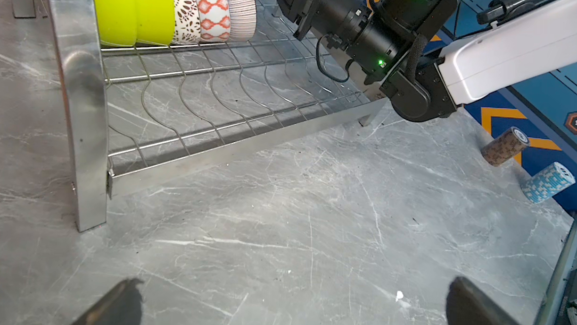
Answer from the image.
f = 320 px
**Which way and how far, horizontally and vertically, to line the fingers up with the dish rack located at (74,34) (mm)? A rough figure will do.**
left: 113, then up: 50

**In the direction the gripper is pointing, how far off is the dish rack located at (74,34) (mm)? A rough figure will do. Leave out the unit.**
100

